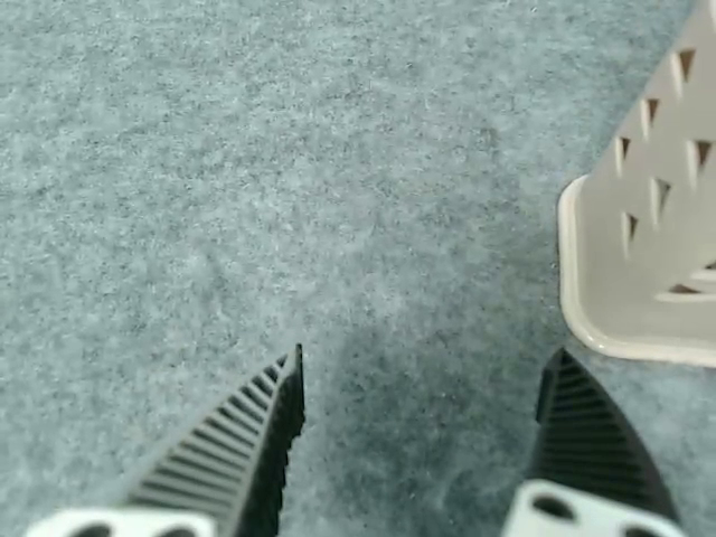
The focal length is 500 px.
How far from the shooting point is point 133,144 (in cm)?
19.6

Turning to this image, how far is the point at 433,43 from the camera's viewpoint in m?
0.21

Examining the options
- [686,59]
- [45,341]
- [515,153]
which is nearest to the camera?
[686,59]

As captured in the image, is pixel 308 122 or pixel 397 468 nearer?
pixel 397 468

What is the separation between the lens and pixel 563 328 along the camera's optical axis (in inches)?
6.41

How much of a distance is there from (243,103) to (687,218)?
158 millimetres

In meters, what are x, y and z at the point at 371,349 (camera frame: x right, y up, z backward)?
(0.005, -0.025, -0.162)

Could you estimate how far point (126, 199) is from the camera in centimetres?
18.6

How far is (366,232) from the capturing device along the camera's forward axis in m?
0.18

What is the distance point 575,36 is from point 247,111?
0.455 ft

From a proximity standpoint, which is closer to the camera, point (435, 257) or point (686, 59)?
point (686, 59)

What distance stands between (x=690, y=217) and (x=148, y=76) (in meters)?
0.20

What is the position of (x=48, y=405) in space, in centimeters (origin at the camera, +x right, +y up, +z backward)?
(-9.6, -4.2, -15.9)

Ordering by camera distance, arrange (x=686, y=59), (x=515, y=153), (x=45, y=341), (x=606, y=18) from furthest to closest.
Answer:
(x=606, y=18), (x=515, y=153), (x=45, y=341), (x=686, y=59)

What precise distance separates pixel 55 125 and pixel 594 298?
8.23 inches

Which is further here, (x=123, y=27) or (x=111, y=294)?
(x=123, y=27)

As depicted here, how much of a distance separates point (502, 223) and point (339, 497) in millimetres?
105

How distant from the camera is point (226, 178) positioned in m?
0.19

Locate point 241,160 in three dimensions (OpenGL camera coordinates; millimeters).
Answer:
(-44, 42, -192)

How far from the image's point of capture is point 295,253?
0.18 metres

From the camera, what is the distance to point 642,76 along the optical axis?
202 millimetres

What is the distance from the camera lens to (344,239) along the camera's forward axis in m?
0.18

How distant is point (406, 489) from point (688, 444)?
0.276 feet
